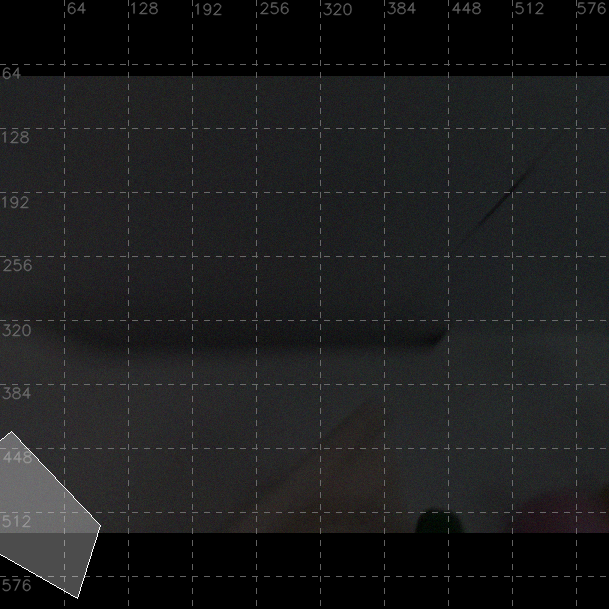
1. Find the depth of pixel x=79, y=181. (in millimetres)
281
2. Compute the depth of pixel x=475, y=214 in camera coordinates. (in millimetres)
426
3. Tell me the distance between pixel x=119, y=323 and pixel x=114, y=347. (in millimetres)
24
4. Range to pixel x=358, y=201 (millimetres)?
362
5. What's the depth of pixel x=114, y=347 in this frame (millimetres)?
381
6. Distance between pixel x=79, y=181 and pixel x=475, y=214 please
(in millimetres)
276
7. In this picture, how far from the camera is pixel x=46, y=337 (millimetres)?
344
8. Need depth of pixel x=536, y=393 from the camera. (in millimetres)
584
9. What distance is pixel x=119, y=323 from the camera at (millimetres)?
366
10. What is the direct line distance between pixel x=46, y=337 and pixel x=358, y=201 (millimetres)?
205
